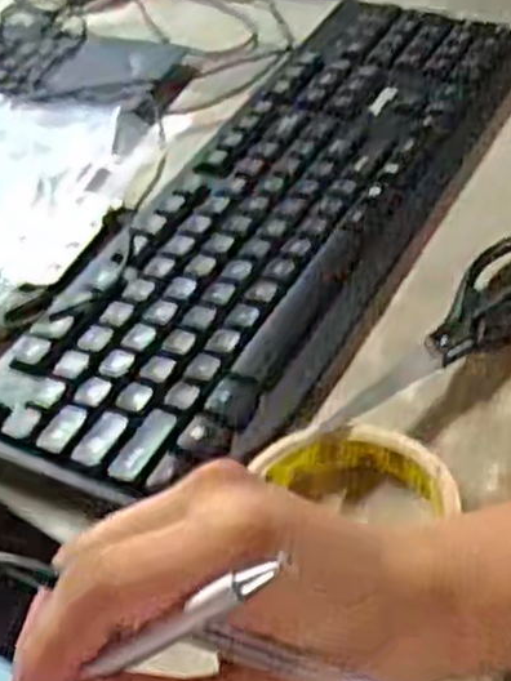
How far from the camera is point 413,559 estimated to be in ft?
0.959

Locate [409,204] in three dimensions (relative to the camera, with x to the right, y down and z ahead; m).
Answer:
(0.086, -0.076, 0.542)

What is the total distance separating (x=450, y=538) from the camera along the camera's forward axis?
309 millimetres

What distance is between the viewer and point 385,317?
0.484 m

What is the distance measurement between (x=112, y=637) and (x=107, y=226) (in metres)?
0.342

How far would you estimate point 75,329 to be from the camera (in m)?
0.467

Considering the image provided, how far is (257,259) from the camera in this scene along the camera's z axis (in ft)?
1.624

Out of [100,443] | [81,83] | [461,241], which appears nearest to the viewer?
[100,443]

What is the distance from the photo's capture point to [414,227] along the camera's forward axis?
1.731 feet

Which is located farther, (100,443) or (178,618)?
(100,443)

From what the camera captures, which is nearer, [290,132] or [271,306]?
[271,306]

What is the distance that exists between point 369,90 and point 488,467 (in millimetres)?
300

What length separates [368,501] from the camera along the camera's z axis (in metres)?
0.413

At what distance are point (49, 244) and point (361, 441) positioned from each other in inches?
9.44

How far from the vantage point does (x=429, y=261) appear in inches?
20.28

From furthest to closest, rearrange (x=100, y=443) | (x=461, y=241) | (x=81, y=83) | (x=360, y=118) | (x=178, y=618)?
(x=81, y=83)
(x=360, y=118)
(x=461, y=241)
(x=100, y=443)
(x=178, y=618)

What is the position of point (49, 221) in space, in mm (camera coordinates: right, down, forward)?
(-120, -69, 565)

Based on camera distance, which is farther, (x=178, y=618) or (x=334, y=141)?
(x=334, y=141)

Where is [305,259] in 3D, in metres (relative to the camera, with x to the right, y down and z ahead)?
(0.026, -0.041, 0.499)

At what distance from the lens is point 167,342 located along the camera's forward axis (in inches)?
17.79

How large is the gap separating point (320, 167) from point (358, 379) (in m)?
0.151

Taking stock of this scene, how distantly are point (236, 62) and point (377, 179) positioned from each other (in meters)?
0.204

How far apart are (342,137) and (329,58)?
0.094 metres
